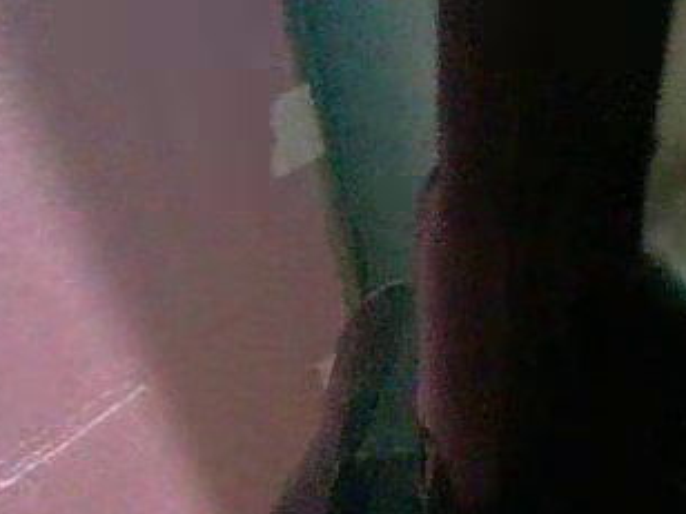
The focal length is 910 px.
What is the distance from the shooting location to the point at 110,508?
1.449 ft

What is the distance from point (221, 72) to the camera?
43.0 cm

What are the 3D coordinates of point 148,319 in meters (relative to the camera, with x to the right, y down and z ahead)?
(-0.087, 0.029, 0.431)

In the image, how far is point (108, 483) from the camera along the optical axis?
0.44 metres

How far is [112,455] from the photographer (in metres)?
0.43

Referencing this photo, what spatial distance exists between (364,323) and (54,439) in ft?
1.17

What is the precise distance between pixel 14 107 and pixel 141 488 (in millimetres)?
194

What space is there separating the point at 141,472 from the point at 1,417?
0.286ft

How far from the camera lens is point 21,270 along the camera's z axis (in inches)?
14.71

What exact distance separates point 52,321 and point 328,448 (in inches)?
13.56

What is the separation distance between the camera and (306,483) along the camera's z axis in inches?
2.59

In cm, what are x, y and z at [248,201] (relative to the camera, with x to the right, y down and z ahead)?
(-4.5, -2.7, 46.3)

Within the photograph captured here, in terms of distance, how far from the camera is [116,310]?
0.41 meters

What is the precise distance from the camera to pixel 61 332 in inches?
15.58

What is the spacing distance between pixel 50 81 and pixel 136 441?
173 millimetres

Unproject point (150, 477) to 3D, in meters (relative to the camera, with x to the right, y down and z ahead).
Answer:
(-0.092, 0.108, 0.458)

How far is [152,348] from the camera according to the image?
0.44m
